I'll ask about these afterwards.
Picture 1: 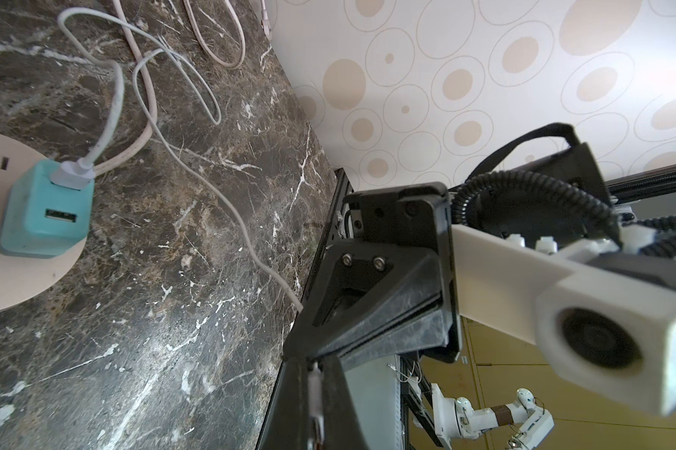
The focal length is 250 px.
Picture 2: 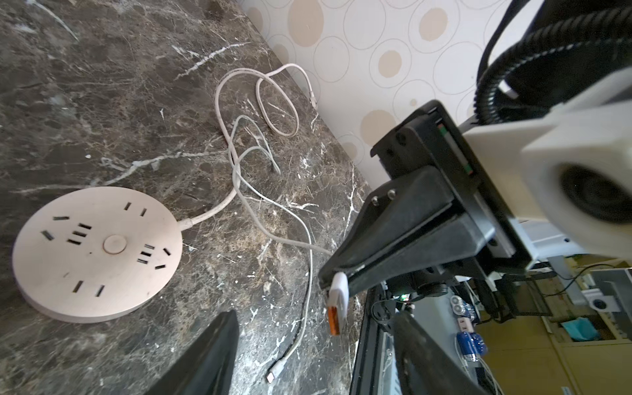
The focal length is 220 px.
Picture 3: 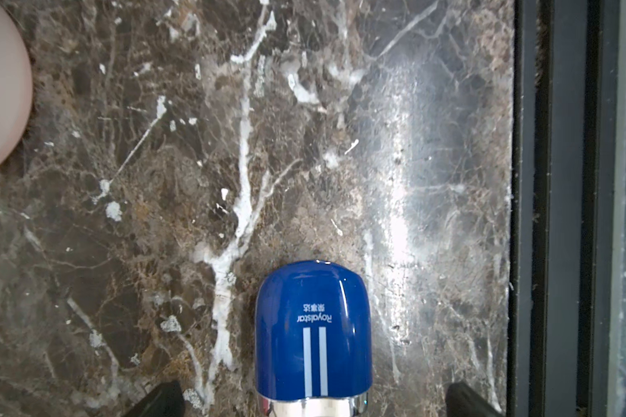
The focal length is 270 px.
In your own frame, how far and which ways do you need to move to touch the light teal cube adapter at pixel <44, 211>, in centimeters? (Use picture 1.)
Left by 13.6 centimeters, up by 3.6 centimeters and forward by 5.5 centimeters.
